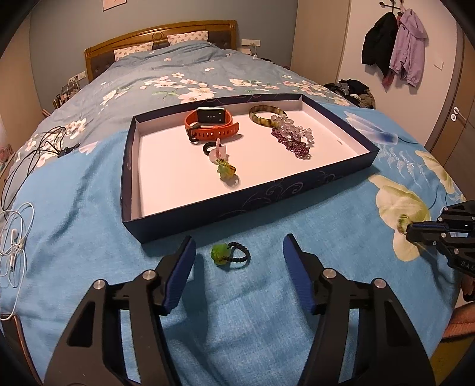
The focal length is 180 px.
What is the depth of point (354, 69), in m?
1.24
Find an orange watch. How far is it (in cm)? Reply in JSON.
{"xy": [211, 130], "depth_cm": 20.9}
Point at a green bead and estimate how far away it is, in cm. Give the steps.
Position in the image: (220, 251)
Edge pixels: (210, 255), (230, 253)
Size in the image = √((230 - 210)² + (255 - 253)²) = 20 px
True size ≈ 1.4 cm
Distance from the camera = focal length · true size / size in the image = 180 · 1.4 / 20 = 12.6 cm
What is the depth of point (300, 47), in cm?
176.6
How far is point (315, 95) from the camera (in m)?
0.66
